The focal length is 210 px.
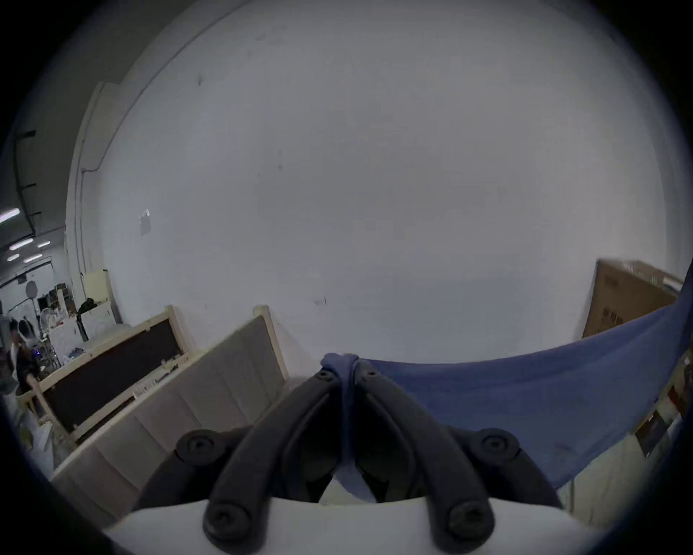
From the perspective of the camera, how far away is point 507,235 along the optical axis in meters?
0.541

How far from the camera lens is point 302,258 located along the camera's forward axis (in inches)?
29.42

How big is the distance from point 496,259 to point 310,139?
2.527 ft

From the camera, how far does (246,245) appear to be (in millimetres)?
795

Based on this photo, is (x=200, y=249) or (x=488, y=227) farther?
(x=200, y=249)

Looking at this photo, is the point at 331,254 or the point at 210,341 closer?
the point at 331,254

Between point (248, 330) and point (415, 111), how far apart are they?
0.988 m

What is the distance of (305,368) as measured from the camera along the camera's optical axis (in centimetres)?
88.5

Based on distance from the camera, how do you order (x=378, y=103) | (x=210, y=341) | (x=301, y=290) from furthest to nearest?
(x=210, y=341), (x=301, y=290), (x=378, y=103)

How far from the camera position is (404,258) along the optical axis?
65.6cm

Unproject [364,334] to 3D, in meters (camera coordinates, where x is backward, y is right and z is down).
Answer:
(-0.765, 0.065, 0.213)

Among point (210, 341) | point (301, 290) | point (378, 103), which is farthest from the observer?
point (210, 341)

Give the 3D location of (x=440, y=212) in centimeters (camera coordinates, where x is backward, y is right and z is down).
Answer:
(-58.6, 29.8, -20.9)

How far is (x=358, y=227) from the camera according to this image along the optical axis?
2.188 feet

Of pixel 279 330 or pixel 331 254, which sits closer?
pixel 331 254

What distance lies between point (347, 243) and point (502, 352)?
0.754 meters

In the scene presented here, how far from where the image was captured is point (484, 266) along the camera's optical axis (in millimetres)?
590

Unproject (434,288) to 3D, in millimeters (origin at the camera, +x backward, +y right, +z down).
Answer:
(-655, 297, 34)

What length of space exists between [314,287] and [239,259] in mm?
376

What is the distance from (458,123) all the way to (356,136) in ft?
1.148

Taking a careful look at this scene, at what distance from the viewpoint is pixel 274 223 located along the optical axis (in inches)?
29.11

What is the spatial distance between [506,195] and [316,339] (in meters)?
0.896

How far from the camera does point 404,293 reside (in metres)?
0.685
